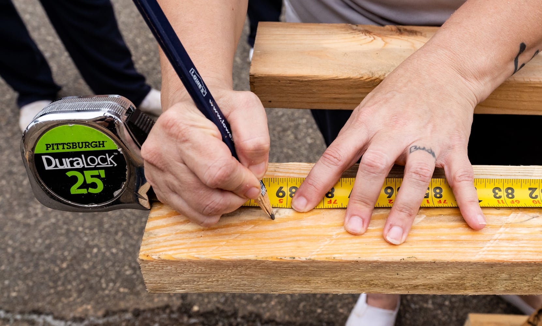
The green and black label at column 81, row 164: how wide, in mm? Roughly 62 millimeters.
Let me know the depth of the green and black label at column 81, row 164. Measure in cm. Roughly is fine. Roughly 36 centimeters.
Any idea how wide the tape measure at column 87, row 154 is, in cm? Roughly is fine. Roughly 8 centimeters.
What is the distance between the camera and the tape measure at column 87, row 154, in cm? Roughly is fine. Roughly 36 centimeters.
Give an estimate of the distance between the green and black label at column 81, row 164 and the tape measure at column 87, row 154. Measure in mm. Roughly 9 millimeters.
